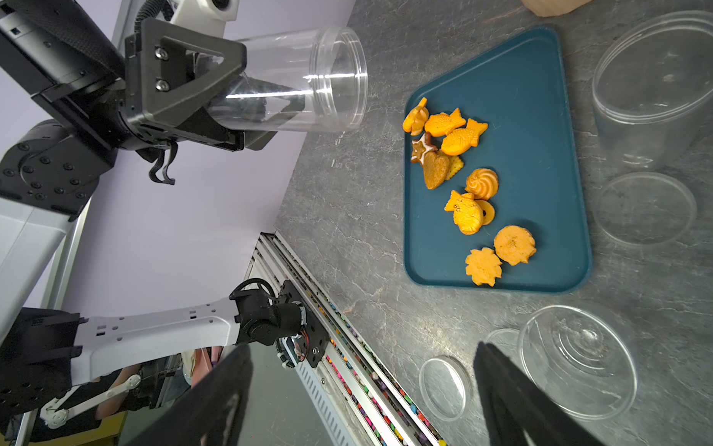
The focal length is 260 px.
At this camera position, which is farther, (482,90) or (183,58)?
(482,90)

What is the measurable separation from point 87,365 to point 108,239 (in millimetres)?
340

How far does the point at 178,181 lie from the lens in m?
0.603

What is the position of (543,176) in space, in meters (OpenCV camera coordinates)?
(0.218, -0.050, 0.294)

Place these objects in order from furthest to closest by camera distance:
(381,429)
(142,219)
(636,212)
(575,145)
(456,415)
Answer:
(142,219) > (381,429) > (456,415) > (575,145) > (636,212)

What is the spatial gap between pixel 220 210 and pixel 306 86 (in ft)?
2.025

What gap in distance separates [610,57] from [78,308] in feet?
3.087

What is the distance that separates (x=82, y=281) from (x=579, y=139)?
2.982 feet

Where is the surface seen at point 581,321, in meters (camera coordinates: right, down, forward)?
(0.224, 0.092, 0.254)

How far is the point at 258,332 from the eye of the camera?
47.2 cm

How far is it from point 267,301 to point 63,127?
1.234 feet

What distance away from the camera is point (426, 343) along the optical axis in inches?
14.39

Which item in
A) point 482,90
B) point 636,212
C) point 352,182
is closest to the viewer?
point 636,212

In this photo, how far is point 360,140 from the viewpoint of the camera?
0.539 meters

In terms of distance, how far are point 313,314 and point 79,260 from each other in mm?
501

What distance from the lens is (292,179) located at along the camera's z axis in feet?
2.365

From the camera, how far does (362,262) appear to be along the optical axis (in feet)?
1.567

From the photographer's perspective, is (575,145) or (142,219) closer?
(575,145)

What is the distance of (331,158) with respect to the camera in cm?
60.3

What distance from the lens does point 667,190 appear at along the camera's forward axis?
22.5cm

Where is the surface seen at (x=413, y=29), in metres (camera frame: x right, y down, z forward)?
(0.111, -0.349, 0.484)

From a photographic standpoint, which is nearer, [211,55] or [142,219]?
[211,55]

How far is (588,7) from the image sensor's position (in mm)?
287
